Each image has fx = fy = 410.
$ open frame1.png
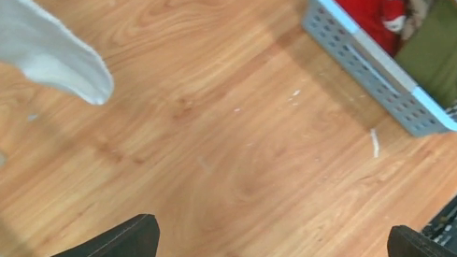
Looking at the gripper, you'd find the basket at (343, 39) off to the right in this shot.
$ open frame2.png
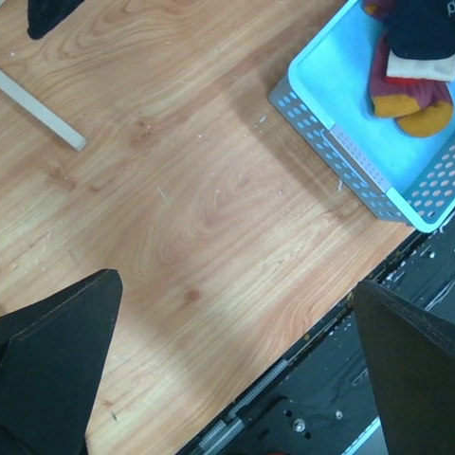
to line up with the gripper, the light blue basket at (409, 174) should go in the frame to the left.
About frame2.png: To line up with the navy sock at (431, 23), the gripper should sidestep right.
